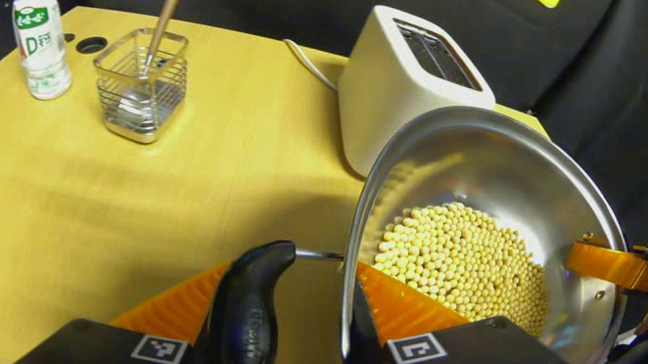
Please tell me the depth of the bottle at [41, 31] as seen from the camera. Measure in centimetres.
The bottle at [41, 31] sits about 20.8 centimetres away.
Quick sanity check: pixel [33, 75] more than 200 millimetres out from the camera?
Yes.
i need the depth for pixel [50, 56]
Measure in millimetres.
About 245 millimetres.
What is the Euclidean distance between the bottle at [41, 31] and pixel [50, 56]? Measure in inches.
Looks like 1.7 inches.
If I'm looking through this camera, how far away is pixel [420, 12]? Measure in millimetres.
It's 575 millimetres away.
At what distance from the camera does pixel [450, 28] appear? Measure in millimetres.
610 millimetres from the camera.
